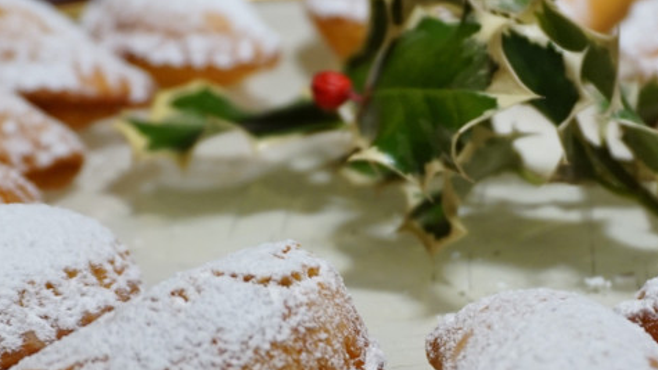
Q1. How long is the holly leaf at 216,118 physically?
[1] 5.0 centimeters [2] 2.8 centimeters [3] 1.6 centimeters
A1. 1

Q2. depth of the holly leaf at 216,118
[1] 22.2 centimeters [2] 45.7 centimeters
A2. 2

